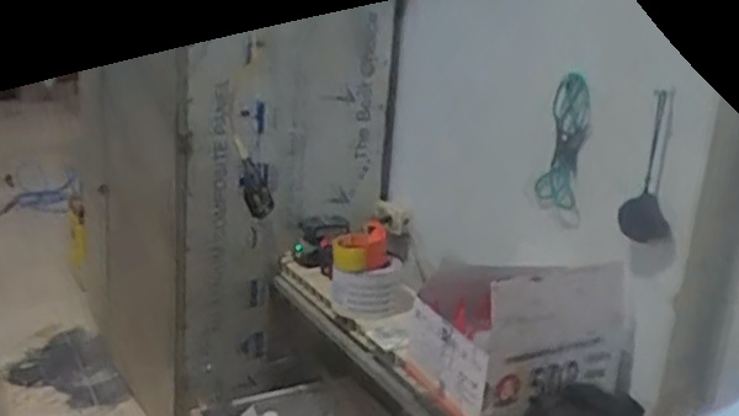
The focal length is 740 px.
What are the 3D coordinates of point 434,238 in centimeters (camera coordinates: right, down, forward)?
(16.2, 7.6, 186.2)

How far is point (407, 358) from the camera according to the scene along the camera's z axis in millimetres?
1323

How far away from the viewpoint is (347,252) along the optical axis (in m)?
1.468

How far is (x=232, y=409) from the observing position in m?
1.837

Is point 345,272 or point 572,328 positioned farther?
point 345,272

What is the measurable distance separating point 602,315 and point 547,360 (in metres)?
0.132

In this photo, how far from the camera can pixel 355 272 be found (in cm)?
150.4

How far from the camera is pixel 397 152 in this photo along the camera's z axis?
1815mm

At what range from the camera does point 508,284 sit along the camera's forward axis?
3.351 ft

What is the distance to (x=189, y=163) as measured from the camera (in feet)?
4.913

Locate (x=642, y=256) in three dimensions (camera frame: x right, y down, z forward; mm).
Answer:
(417, 74, 1139)

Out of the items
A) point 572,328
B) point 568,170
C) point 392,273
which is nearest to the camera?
point 572,328

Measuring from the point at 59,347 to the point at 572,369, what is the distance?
1870 millimetres

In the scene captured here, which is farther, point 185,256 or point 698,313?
point 185,256

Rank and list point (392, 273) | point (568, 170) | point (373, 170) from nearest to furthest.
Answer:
1. point (568, 170)
2. point (392, 273)
3. point (373, 170)

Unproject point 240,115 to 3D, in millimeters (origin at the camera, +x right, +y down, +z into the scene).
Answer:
(-264, -191, 1525)

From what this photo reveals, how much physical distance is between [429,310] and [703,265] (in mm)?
421

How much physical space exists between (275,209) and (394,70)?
432 mm

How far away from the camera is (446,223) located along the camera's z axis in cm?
188.1

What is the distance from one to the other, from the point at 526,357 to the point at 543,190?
0.340 m

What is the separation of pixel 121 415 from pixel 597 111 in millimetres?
1636

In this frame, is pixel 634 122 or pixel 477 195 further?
pixel 477 195

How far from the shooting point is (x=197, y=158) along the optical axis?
151.9 cm
